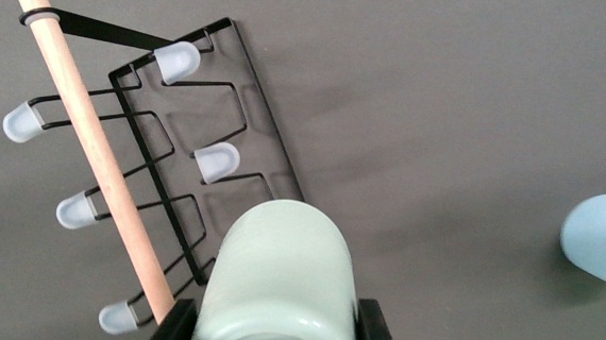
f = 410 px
width of the pale blue-tipped peg at x=178, y=60 in scene: 2.4 centimeters
